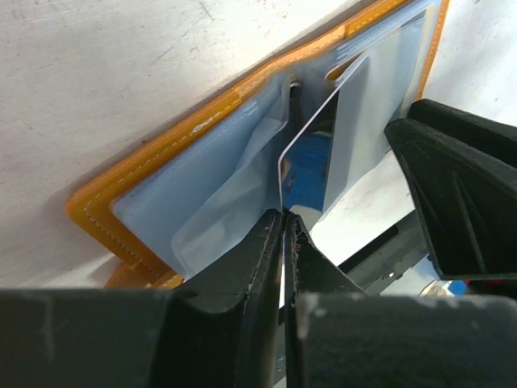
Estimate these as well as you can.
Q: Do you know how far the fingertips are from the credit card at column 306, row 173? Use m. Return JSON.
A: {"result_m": 0.021}
